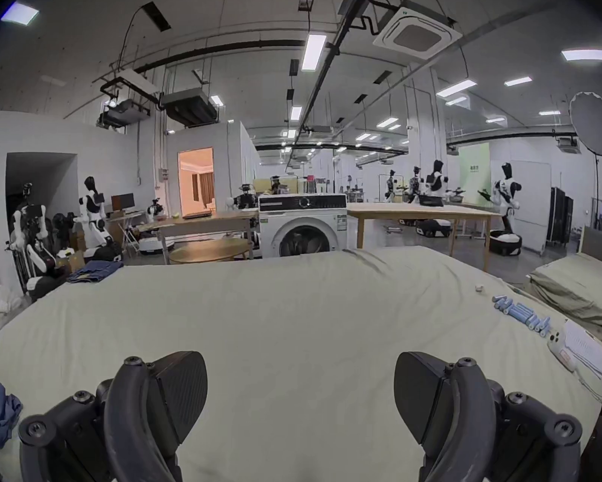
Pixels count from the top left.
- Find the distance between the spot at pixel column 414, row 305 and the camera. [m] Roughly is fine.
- Roughly 0.5 m
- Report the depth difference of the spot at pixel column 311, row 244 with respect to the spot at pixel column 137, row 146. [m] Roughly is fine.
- Roughly -3.0 m
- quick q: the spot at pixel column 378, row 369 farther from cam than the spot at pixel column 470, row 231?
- No
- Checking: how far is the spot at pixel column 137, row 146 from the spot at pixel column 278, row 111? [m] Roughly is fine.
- Roughly 5.4 m
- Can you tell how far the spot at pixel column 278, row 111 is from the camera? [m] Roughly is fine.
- Roughly 7.6 m
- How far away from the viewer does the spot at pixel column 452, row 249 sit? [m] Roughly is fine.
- Roughly 2.3 m
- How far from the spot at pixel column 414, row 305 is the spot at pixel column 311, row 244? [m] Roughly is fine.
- Roughly 1.0 m
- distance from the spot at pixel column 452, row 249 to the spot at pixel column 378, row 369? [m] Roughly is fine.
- Roughly 2.6 m
